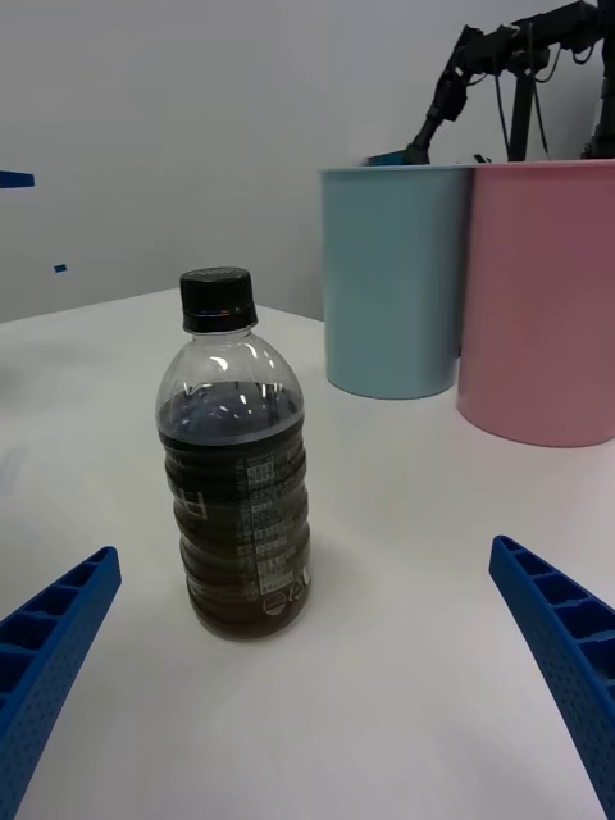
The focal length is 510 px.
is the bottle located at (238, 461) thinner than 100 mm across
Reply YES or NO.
YES
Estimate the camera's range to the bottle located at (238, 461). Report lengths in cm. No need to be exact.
approx. 21 cm
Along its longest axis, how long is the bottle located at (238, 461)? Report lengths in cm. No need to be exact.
approx. 18 cm
